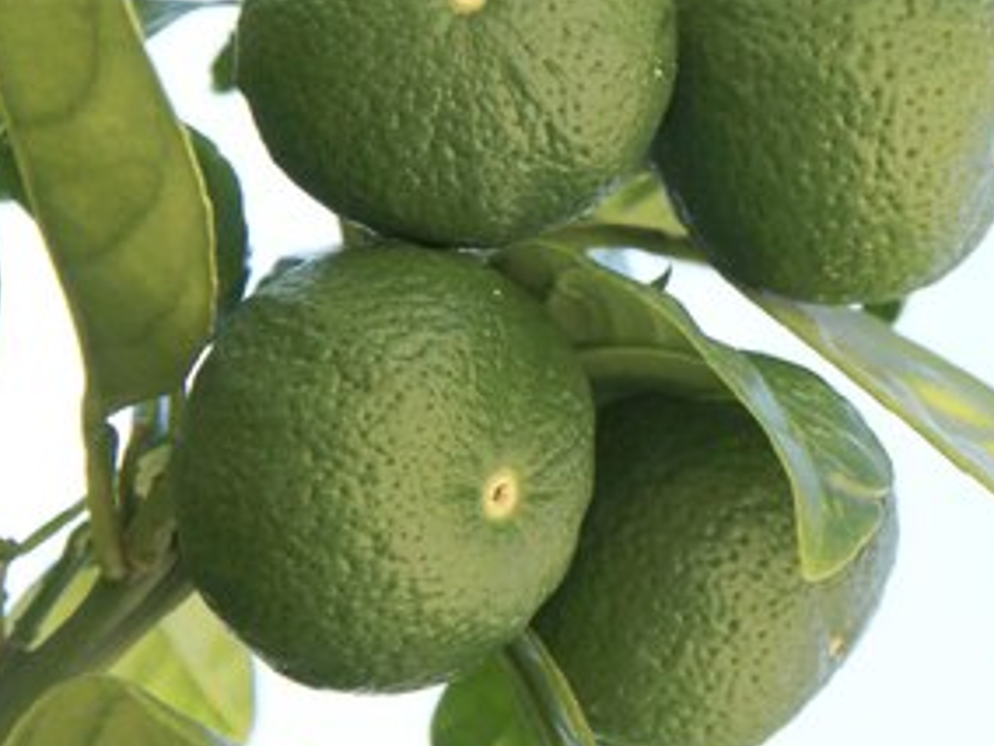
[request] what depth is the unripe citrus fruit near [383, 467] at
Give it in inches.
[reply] About 25.0 inches.
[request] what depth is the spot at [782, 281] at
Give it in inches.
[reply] About 26.5 inches.
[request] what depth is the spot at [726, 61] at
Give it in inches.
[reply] About 26.2 inches.
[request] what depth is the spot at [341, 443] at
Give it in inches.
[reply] About 24.8 inches.
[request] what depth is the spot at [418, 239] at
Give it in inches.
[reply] About 25.9 inches.
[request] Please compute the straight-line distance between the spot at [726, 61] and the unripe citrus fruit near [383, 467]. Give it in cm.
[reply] Close to 7.9 centimeters.
